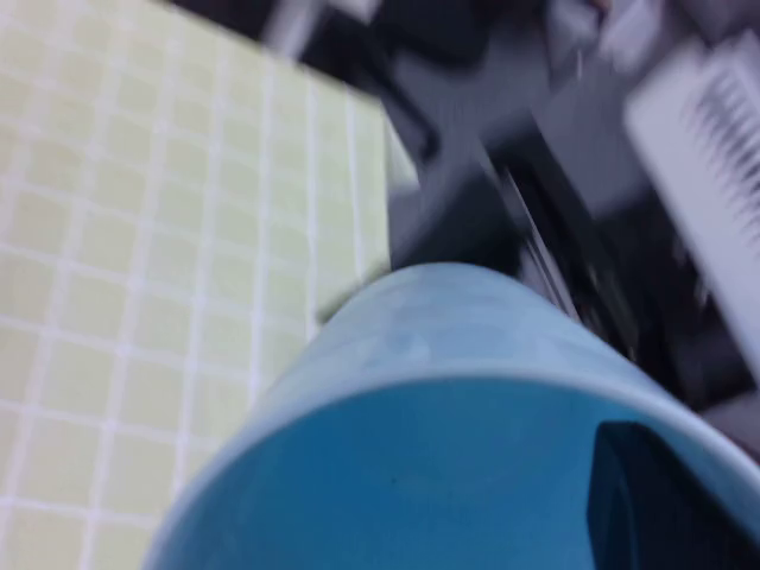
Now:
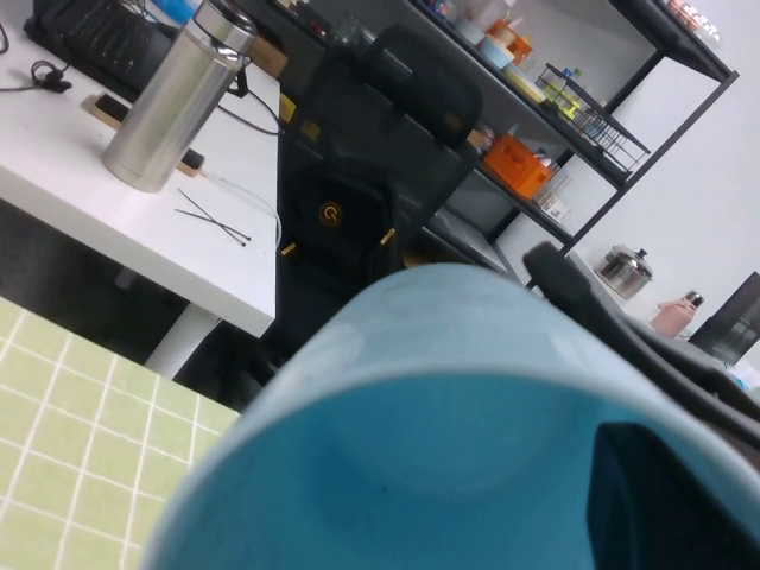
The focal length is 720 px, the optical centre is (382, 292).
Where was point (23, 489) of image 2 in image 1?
[174, 177]
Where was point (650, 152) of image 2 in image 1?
out of view
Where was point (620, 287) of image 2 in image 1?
out of view
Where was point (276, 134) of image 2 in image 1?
out of view
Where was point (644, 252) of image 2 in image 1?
out of view
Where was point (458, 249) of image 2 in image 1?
out of view
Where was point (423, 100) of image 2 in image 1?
out of view
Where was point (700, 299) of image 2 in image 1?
out of view
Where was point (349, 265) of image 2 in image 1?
out of view
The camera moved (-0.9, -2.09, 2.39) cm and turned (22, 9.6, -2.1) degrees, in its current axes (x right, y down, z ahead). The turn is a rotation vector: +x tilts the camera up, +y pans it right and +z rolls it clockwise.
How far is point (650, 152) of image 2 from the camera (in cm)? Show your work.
Match in image 1: out of view, so can't triangulate
Depth ~ 270.8 cm
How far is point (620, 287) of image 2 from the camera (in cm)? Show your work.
Match in image 1: out of view, so can't triangulate
Depth ~ 302.5 cm
